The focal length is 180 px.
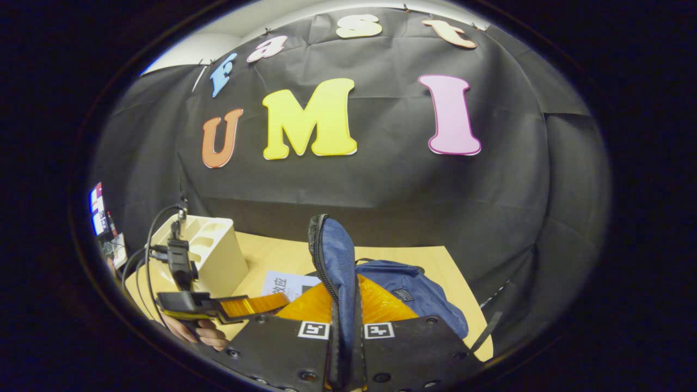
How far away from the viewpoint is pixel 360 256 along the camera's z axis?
587 millimetres

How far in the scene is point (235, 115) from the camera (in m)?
0.560

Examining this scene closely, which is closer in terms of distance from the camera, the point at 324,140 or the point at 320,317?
the point at 320,317

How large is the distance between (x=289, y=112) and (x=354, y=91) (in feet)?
0.778

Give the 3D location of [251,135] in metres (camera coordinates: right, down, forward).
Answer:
(-0.366, -0.340, 0.573)

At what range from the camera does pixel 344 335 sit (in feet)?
0.253

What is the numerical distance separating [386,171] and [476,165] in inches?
11.19

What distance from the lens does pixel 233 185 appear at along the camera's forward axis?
0.654 meters

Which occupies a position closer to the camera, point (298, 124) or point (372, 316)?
point (372, 316)

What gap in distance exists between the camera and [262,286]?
431 mm

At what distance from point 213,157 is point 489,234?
3.943 feet

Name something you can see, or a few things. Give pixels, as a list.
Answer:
- book (285, 283)

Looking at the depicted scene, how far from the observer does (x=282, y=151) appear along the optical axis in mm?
574

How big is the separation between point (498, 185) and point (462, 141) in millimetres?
199

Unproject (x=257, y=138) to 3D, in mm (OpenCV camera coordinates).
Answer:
(-335, -323, 573)

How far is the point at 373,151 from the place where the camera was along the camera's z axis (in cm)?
49.9

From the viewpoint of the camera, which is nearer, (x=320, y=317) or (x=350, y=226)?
(x=320, y=317)

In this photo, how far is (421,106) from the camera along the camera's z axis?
40.6cm
